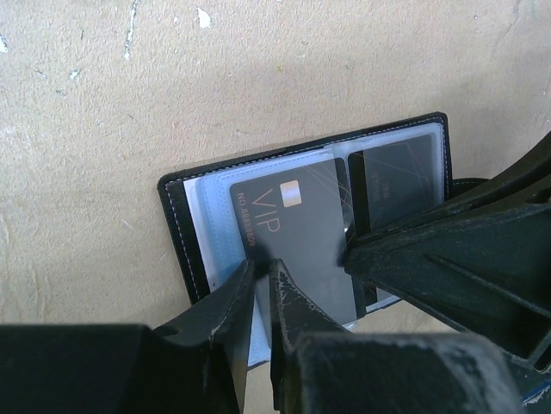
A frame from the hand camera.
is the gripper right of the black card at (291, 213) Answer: No.
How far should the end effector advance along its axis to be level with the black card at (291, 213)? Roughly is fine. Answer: 2 cm.
